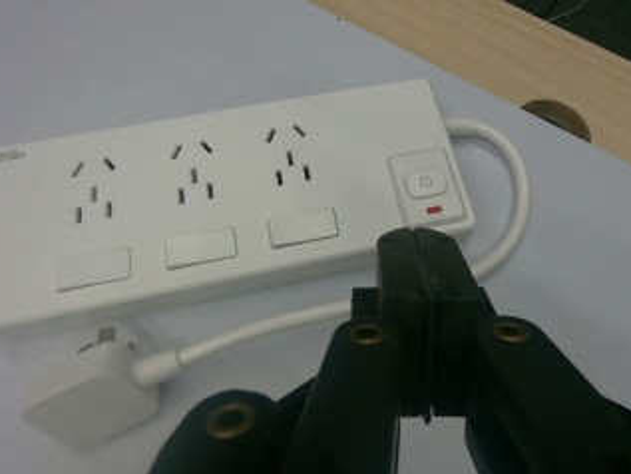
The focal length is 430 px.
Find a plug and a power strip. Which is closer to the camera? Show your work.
Plug: at (88, 401), depth ≈ 15.7 cm
Power strip: at (144, 218), depth ≈ 19.0 cm
Comparison: 15.7 < 19.0
Closer to the camera: plug
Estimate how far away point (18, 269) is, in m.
0.180
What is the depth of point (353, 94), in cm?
21.8
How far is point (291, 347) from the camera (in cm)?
19.5
